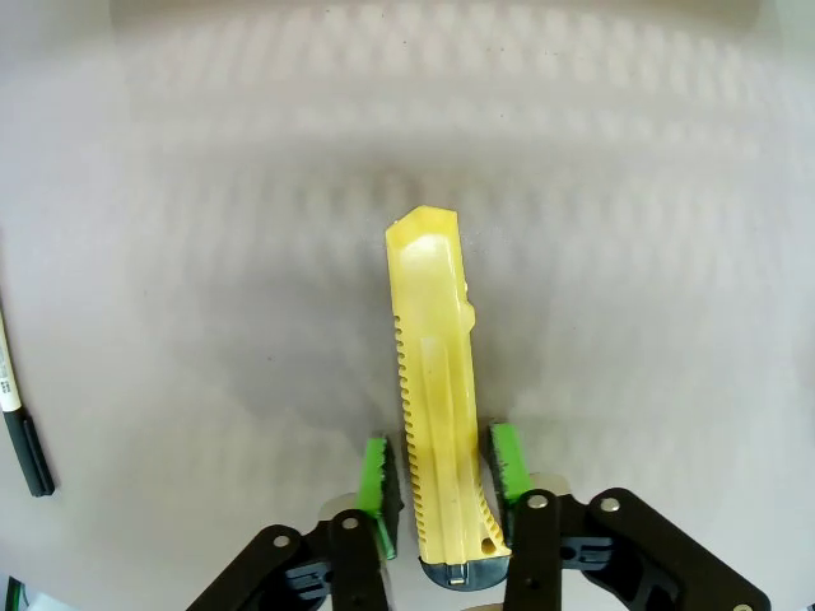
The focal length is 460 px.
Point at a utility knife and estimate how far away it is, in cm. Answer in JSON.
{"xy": [433, 331], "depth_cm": 13.5}
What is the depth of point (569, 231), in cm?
13.7
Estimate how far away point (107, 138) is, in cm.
13.6
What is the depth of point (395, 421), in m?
0.156
